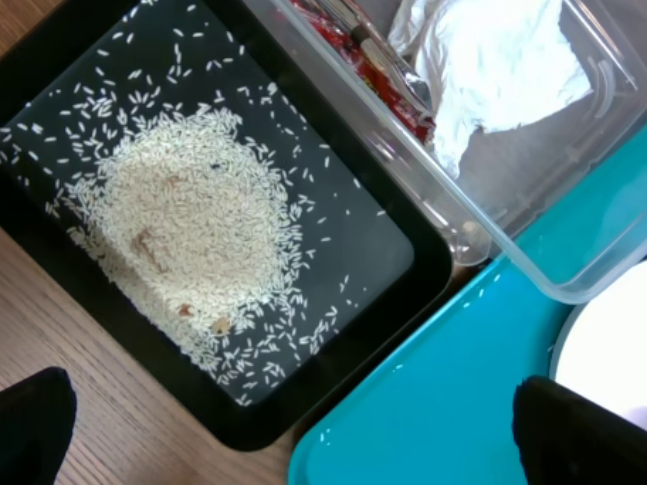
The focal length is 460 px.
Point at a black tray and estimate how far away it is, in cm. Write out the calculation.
Location: (13, 82)
Opposite edges: (40, 25), (355, 377)
Size in pixels = √((355 − 40)² + (377 − 25)²) = 472 px
Actual size ≈ 28.4 cm
Depth = focal length × actual size / size in pixels = 460 × 28.4 / 472 = 27.7 cm
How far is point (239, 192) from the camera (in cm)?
30.6
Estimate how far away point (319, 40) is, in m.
0.241
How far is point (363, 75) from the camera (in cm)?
26.9
